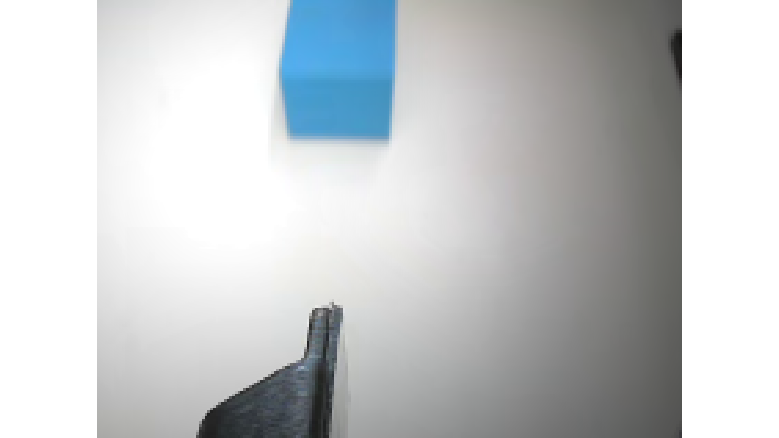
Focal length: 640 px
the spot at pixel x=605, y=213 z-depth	29 centimetres
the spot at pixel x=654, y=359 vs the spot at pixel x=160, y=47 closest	The spot at pixel x=654, y=359
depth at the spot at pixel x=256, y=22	32 centimetres
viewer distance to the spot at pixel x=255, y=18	32 centimetres
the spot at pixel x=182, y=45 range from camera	31 centimetres
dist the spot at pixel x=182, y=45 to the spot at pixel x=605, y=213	24 centimetres
